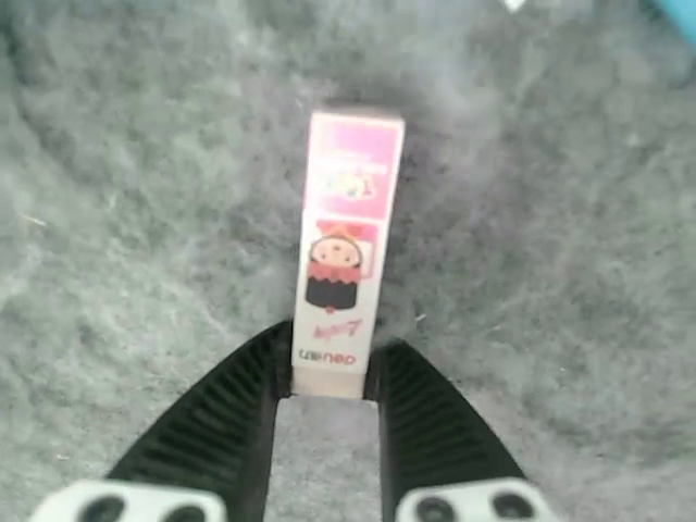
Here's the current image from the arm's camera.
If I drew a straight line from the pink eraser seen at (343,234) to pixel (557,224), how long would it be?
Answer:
Estimated: 49 millimetres.
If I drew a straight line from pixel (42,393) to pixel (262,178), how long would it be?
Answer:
Estimated: 96 millimetres.
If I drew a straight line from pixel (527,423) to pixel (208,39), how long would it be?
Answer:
Estimated: 127 millimetres.
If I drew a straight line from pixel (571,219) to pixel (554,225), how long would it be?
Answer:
Estimated: 4 millimetres.
